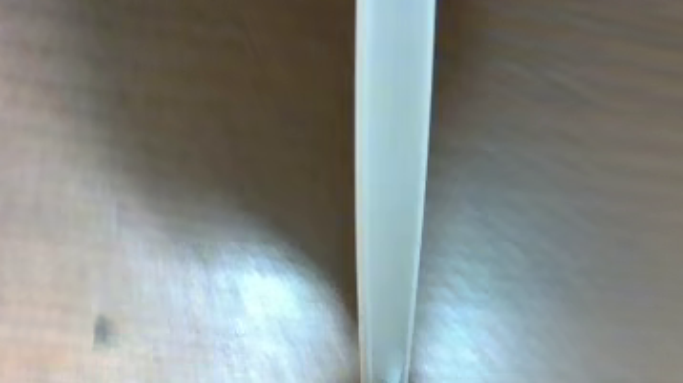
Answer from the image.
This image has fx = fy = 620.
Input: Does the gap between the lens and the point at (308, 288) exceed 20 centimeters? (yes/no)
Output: No
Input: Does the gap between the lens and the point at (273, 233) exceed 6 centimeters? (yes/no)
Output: Yes
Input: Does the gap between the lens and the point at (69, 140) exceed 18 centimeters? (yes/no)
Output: No
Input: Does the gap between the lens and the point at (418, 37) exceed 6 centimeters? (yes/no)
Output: Yes
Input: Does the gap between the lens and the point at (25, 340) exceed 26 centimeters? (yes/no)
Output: No
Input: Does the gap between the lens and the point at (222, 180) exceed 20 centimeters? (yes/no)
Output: No
